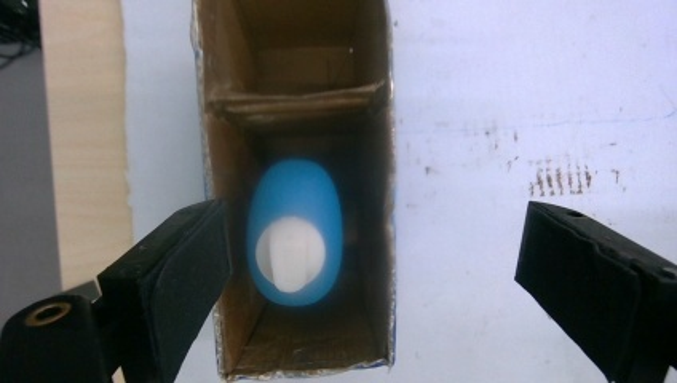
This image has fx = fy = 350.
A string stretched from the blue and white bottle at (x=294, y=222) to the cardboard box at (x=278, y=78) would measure 22 cm.
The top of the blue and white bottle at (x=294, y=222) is 20 cm above the table.
